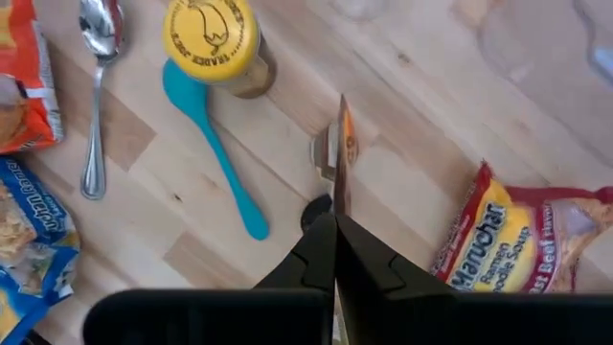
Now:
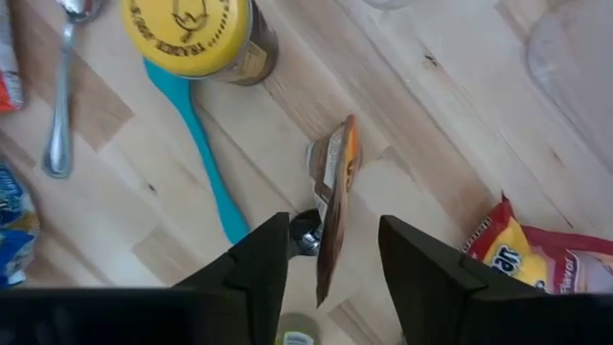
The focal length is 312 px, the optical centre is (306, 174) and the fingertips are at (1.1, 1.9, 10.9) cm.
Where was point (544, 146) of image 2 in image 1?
[513, 120]
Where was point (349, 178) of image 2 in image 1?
[349, 155]
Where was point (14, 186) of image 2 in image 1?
[58, 209]
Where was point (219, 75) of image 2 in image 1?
[237, 82]
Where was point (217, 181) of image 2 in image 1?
[236, 182]
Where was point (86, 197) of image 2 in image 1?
[119, 214]
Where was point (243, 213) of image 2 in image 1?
[261, 209]
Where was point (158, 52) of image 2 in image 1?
[193, 65]
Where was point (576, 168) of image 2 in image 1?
[543, 134]
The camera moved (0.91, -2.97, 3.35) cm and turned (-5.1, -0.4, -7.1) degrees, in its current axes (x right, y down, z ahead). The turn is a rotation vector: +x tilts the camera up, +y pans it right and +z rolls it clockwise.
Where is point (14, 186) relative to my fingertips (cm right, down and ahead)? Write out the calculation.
Same point in image 1: (58, 209)
Lens distortion: small
With the camera's turn undone = (58, 209) rotated by (5.1, 0.4, 7.1) degrees = (61, 151)
Disparity in x = 61 − 14 = 47 px
Pixels from centre = 61 − 306 = -245 px
Depth = (focal length × move right − pixels from centre × move ahead) / disparity = (312 × 0.91 − (-245) × 3.35) / 47 = (283.92 − (-820.75)) / 47 = 1104.67 / 47 = 23.5 cm
Right of the camera ≈ -22.3 cm
Down from the camera ≈ 0.9 cm
From the fingertips = (right, down, depth) − fingertips = (-22.3, 0.9, 23.5) − (1.1, 1.9, 10.9) = (-23.4, -1.0, 12.6) cm
If I closed now, would that point be between the fingertips? no
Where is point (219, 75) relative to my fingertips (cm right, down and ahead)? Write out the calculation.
Same point in image 1: (237, 82)
Lens distortion: small
With the camera's turn undone = (237, 82) rotated by (5.1, 0.4, 7.1) degrees = (251, 43)
Disparity in x = 251 − 219 = 32 px
Pixels from centre = 251 − 306 = -55 px
Depth = (focal length × move right − pixels from centre × move ahead) / disparity = (312 × 0.91 − (-55) × 3.35) / 32 = (283.92 − (-184.25)) / 32 = 468.17 / 32 = 14.6 cm
Right of the camera = (x − centre x) × depth / focal length = (219 − 306) × 14.6 / 312 = -4.1 cm
Down from the camera = (y − centre y) × depth / focal length = (75 − 174) × 14.6 / 312 = -4.6 cm
From the fingertips = (right, down, depth) − fingertips = (-4.1, -4.6, 14.6) − (1.1, 1.9, 10.9) = (-5.2, -6.5, 3.7) cm
If I closed now, would that point be between the fingertips? no
